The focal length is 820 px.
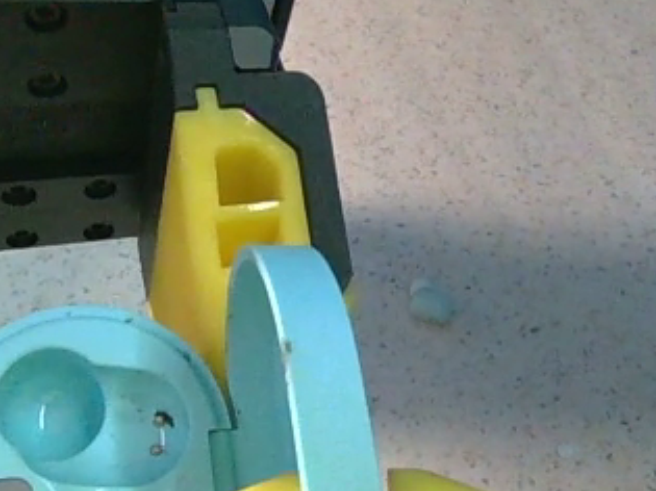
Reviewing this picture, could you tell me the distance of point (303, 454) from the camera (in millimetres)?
79

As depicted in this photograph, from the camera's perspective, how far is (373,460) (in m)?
0.080

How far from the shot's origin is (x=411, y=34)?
0.559 meters

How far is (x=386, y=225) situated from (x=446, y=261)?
0.041m

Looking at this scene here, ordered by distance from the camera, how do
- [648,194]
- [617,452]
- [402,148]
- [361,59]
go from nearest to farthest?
[617,452] < [648,194] < [402,148] < [361,59]

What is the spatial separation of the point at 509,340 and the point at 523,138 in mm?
143

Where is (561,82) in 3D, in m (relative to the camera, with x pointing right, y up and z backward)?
(0.152, 0.106, -0.522)

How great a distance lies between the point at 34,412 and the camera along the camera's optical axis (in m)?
0.107

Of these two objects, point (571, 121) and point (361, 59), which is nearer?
point (571, 121)

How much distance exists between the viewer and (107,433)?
10.8 cm

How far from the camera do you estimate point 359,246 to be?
452 millimetres

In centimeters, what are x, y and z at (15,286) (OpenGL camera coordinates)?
(-17.0, -2.2, -44.8)

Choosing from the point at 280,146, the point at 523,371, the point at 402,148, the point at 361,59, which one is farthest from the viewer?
the point at 361,59

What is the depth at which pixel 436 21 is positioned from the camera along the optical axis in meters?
0.565

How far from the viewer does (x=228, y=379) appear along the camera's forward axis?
11.7 cm

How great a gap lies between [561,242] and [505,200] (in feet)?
0.134

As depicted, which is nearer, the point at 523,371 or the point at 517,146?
the point at 523,371

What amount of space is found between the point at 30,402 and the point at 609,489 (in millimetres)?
318

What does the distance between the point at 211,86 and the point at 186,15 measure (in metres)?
0.014

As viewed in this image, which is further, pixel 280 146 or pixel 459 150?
pixel 459 150

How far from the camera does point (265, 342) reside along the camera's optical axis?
0.328 feet

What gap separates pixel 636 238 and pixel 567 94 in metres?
0.117

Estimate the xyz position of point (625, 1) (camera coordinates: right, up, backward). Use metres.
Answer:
(0.213, 0.175, -0.569)
